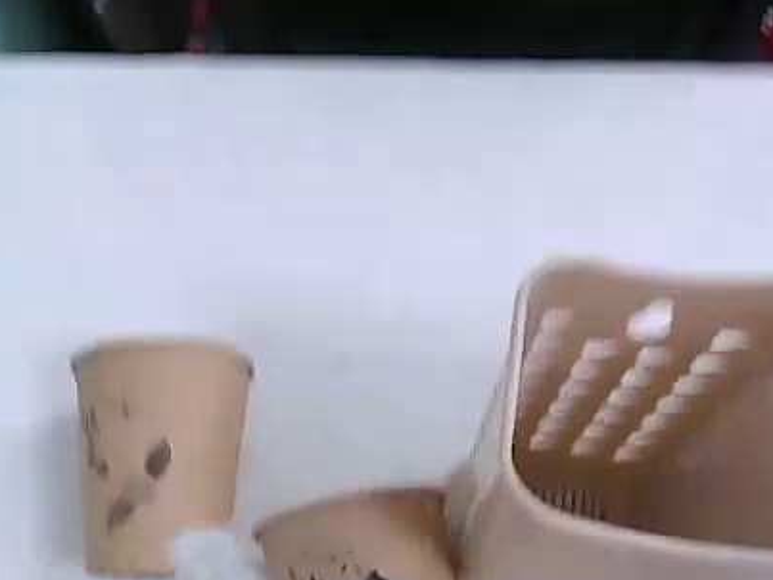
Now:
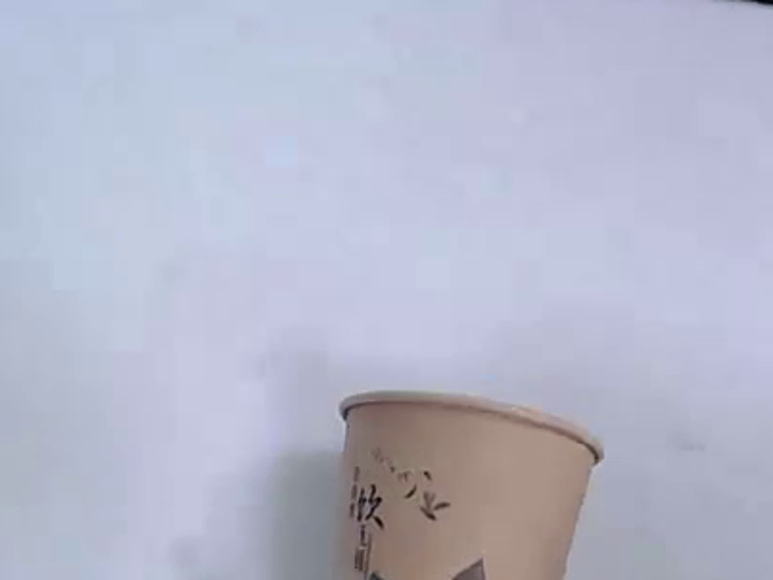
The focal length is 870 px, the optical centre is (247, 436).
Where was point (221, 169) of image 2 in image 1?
out of view
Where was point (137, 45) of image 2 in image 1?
out of view
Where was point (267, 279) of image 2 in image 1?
[18, 268]
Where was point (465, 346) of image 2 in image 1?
[172, 287]
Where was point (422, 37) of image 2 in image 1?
[101, 72]
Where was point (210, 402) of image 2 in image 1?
out of view
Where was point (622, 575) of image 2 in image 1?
[310, 423]
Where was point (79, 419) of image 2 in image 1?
out of view
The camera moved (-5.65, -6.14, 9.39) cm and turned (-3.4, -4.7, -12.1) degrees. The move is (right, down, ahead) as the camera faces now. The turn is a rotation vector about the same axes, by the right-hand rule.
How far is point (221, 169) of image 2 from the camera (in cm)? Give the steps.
Match in image 1: out of view, so can't triangulate
Depth by eye ≈ 30.5 cm
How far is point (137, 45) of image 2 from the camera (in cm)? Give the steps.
Match in image 1: out of view, so can't triangulate
Depth by eye ≈ 31.5 cm
